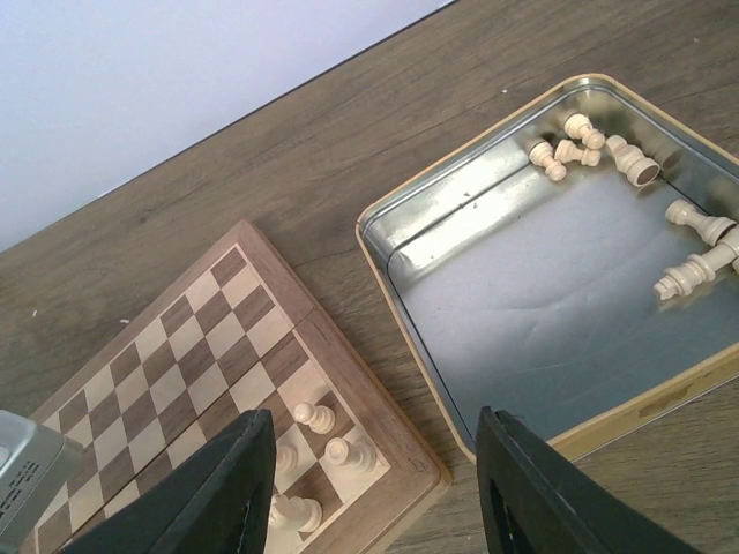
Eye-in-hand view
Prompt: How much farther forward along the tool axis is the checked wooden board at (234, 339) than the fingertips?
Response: 21.7cm

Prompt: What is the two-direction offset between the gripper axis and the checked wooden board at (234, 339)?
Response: left 10.5cm and down 11.7cm

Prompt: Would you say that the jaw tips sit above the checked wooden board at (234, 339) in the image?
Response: no

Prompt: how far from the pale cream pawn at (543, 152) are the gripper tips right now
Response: 27.4cm

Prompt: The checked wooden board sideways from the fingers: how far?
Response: left 10.5cm

